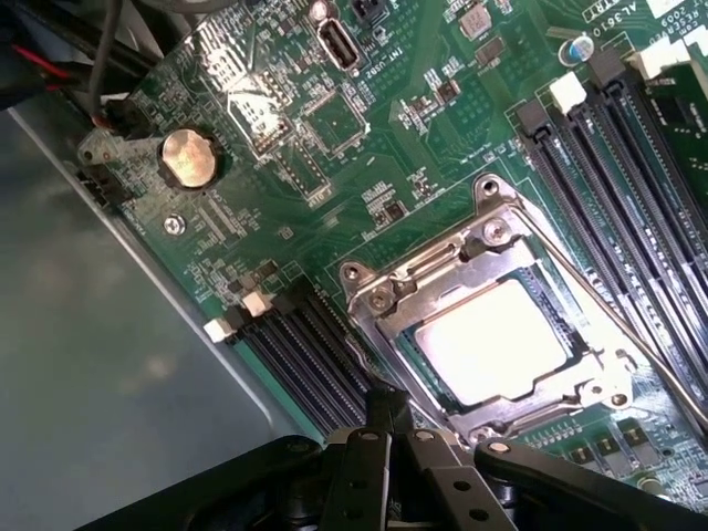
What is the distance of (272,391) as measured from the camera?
187mm

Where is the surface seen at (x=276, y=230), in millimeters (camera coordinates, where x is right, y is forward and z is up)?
(-29, 161, 15)

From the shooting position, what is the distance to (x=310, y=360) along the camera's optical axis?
0.581ft

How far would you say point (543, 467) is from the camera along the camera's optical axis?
0.300 feet

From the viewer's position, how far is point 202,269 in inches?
6.80

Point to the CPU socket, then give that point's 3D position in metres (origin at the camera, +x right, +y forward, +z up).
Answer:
[487, 249], at (0.045, 0.145, 0.007)

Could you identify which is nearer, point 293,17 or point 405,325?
point 293,17

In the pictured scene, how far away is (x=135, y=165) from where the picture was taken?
0.16 meters

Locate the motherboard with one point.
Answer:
[333,155]

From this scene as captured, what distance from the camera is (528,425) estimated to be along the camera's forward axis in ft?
0.55

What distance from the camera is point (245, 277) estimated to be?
0.17m

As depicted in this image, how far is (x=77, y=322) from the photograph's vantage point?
146 millimetres

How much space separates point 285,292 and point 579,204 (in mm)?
99

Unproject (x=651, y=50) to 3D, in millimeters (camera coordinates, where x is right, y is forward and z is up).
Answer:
(73, 105, 54)

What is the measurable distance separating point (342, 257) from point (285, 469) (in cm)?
8.3

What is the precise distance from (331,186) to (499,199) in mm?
57

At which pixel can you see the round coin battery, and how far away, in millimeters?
(186,155), 151 millimeters

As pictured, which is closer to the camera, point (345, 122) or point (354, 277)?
point (345, 122)

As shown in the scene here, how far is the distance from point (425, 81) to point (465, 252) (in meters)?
0.06

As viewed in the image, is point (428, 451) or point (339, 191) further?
point (339, 191)
